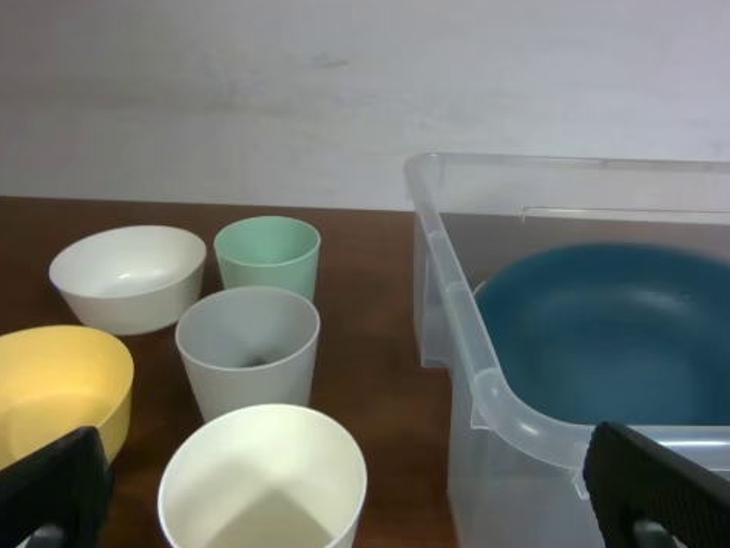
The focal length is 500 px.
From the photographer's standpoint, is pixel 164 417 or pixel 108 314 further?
pixel 108 314

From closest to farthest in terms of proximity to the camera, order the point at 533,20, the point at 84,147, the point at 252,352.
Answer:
the point at 252,352 → the point at 533,20 → the point at 84,147

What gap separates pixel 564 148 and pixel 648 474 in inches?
22.91

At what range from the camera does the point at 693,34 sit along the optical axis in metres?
0.54

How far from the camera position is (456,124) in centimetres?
58.4

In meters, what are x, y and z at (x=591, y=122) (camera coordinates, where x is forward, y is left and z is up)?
(0.582, -0.262, 0.175)

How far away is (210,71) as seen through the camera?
22.03 inches

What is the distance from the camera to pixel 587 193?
392 mm

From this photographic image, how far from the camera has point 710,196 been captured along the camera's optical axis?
393 mm

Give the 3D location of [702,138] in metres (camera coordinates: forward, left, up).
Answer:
(0.588, -0.395, 0.159)

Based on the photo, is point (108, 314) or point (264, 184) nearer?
point (108, 314)

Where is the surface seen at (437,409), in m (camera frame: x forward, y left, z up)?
(0.341, -0.049, -0.092)

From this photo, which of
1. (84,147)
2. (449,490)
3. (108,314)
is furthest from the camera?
(84,147)

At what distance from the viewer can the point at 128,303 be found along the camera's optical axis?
36.5 cm

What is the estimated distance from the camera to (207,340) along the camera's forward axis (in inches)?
11.35

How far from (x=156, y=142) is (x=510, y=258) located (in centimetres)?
43.8

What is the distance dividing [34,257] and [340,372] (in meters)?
0.35

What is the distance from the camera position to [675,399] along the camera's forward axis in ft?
1.05

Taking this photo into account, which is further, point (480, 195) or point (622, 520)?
point (480, 195)

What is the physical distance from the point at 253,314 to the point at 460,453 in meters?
0.14

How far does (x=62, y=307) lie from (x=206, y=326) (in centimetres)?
22.0

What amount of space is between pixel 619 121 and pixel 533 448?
55.0 centimetres

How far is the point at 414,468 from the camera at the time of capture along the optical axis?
299 mm
